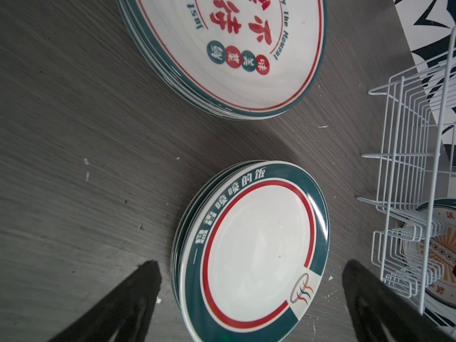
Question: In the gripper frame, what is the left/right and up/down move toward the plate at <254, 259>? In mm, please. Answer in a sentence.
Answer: The gripper should go 7 mm right and 80 mm down.

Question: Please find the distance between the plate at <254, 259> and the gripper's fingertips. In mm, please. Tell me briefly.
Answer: 106 mm from the fingertips.

